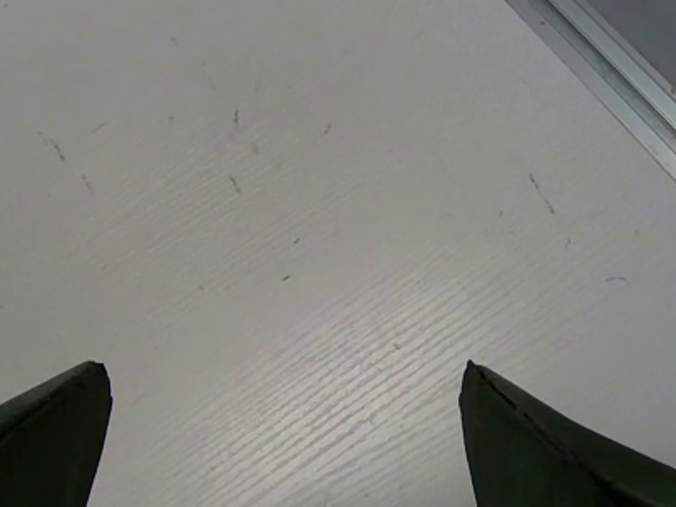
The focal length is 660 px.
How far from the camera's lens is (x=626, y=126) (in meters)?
0.350

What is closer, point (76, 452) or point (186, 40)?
point (76, 452)

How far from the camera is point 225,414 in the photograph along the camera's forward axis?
0.349m

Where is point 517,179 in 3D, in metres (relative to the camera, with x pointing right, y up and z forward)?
(0.094, 0.038, 0.352)

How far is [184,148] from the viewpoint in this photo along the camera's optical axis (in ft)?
1.340

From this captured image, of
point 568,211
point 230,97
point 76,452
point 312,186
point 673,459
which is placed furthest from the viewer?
point 230,97

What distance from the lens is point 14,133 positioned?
446 millimetres

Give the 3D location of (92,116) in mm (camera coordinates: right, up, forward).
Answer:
(-162, 90, 434)

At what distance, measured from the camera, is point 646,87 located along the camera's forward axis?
36.6cm

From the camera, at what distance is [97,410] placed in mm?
138

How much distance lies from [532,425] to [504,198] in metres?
0.258

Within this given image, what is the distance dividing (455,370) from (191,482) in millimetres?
153

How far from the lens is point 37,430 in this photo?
107 mm

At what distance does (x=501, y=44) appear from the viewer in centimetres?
37.8

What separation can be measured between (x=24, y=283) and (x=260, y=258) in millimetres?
159

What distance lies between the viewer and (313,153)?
386 mm

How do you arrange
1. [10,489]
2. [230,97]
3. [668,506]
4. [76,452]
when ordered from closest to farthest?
[668,506]
[10,489]
[76,452]
[230,97]

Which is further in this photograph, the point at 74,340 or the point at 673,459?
the point at 74,340

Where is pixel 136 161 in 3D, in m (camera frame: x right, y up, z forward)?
(-0.127, 0.058, 0.414)

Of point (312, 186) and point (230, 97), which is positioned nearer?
point (312, 186)

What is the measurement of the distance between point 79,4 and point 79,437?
0.422 m

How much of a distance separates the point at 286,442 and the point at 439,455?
7.9 centimetres

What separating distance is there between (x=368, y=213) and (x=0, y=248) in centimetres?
24.4
